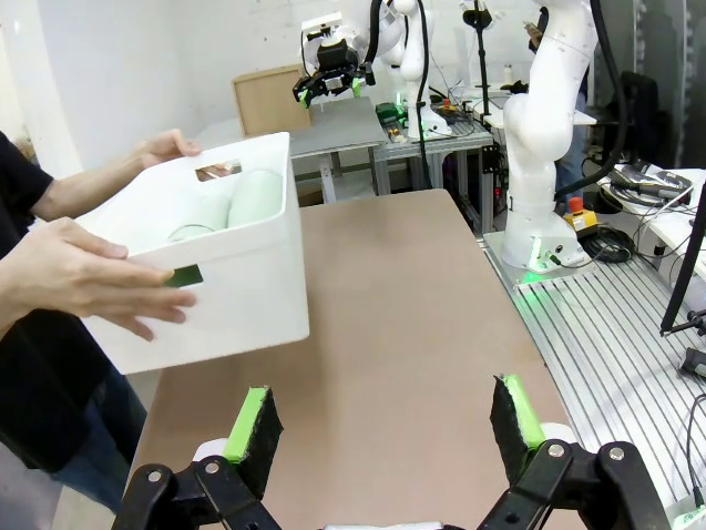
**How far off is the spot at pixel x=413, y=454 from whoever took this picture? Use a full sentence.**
The spot at pixel x=413, y=454 has a depth from the camera of 44.4 centimetres.

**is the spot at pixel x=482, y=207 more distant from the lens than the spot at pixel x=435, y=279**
Yes.

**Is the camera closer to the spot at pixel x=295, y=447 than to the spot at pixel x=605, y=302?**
Yes.

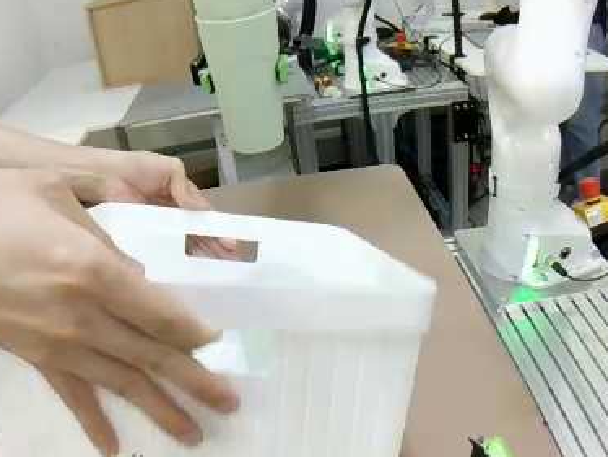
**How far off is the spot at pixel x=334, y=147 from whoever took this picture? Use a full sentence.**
The spot at pixel x=334, y=147 has a depth from the camera of 288.6 centimetres.

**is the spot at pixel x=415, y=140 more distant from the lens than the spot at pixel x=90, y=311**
Yes.

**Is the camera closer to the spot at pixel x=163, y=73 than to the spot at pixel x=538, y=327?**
No.

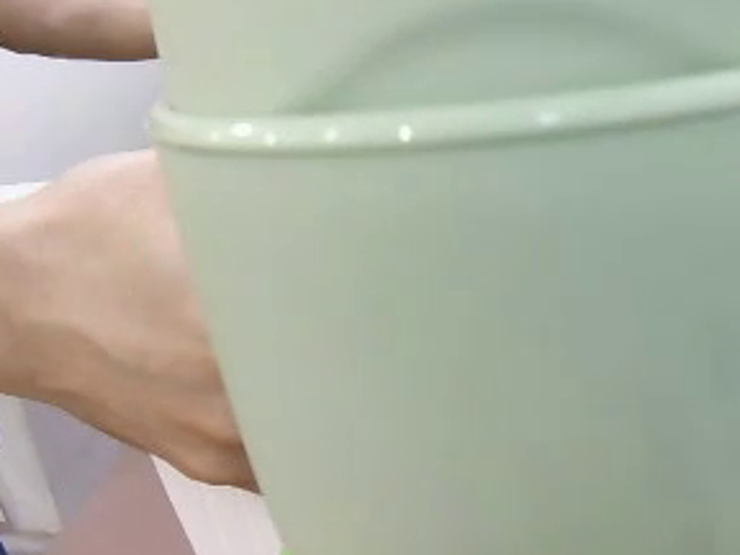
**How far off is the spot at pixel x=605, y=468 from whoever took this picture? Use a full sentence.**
The spot at pixel x=605, y=468 has a depth from the camera of 7.1 centimetres.

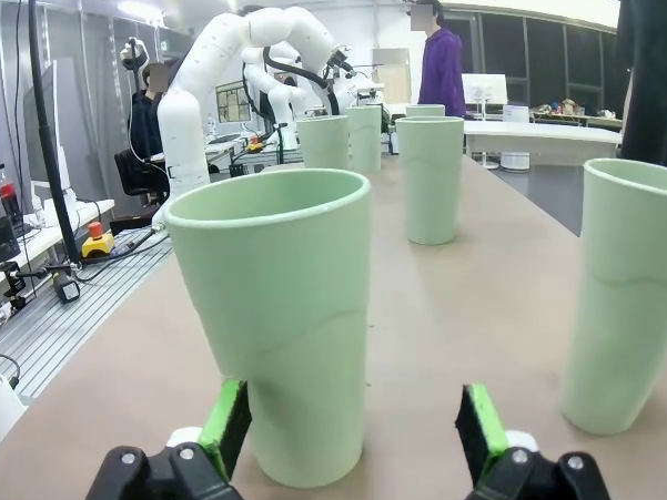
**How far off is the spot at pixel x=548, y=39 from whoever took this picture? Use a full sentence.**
The spot at pixel x=548, y=39 has a depth from the camera of 495.5 centimetres.

